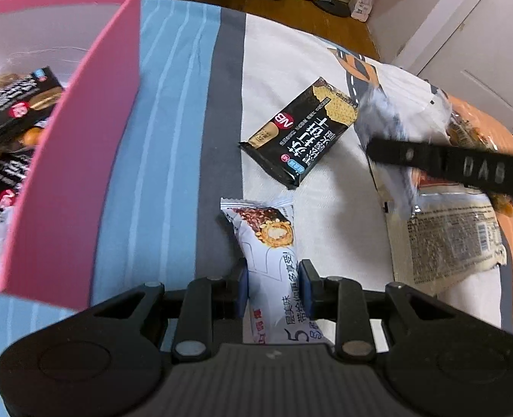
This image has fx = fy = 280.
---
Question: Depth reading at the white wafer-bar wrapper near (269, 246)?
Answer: 0.151 m

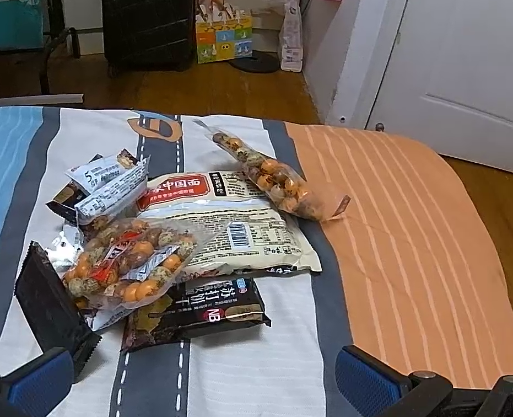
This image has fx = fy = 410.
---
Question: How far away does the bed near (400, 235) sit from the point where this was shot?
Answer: 0.468 m

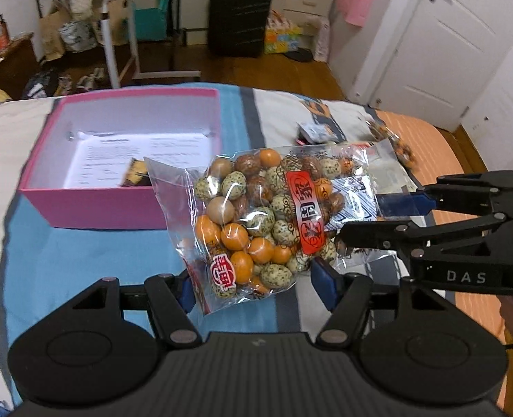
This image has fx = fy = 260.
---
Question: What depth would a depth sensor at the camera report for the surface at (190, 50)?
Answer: 1.433 m

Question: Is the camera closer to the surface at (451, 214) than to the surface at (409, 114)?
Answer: Yes

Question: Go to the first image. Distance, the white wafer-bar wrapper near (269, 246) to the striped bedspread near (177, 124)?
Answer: 0.137 m

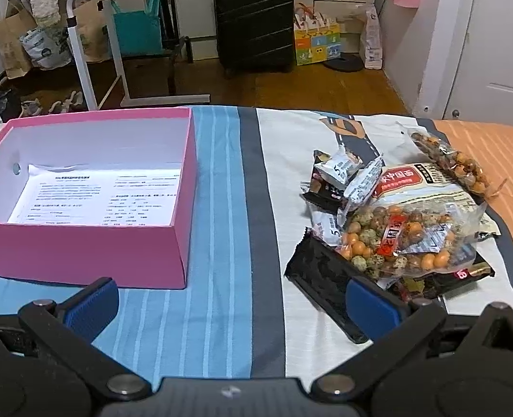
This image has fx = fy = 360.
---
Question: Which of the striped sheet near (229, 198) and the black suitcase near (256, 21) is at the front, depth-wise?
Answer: The striped sheet

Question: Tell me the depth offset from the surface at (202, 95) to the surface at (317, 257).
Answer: -1.024 m

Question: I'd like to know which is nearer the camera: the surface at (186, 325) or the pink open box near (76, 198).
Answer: The surface at (186, 325)

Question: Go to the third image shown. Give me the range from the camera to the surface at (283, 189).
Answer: 0.168 m

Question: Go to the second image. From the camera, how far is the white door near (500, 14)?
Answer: 1.086 m

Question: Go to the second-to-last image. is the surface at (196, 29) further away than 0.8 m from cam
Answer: Yes

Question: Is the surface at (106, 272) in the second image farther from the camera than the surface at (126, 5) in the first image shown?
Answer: Yes

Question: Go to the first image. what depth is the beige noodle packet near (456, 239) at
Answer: 0.202 m

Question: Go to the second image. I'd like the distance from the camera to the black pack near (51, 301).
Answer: 0.308 m

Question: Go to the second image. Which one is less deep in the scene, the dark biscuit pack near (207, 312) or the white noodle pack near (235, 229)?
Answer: The dark biscuit pack

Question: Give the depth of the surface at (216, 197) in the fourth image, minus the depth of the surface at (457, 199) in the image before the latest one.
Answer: 0.330 m

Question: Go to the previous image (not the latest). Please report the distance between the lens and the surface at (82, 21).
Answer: 0.922 m

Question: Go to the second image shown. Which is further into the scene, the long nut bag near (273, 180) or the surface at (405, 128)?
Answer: The surface at (405, 128)

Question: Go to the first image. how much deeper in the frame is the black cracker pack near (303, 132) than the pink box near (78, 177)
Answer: 0.096 m

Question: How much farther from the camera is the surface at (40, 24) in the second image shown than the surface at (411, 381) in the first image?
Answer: 1.341 m

